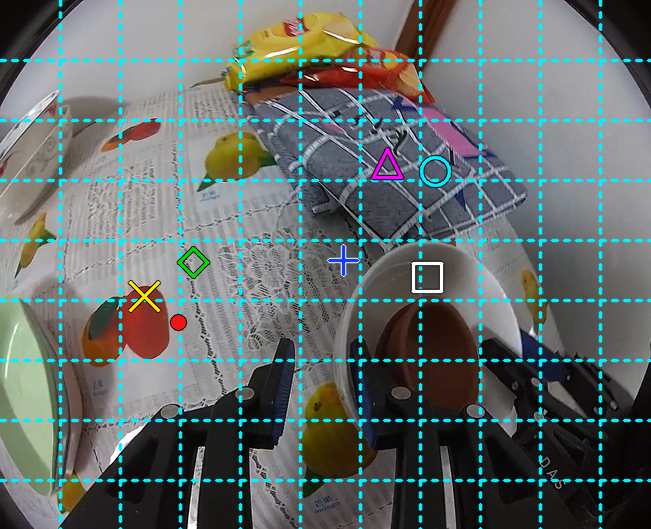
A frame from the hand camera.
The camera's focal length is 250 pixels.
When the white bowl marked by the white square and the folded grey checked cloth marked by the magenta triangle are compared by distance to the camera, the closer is the white bowl.
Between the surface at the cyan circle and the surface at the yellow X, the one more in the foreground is the surface at the yellow X.
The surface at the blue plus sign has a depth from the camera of seven inches.
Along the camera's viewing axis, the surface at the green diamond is six inches out.
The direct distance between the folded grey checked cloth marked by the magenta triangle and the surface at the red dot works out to eight inches.
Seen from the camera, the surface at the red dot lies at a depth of six inches.
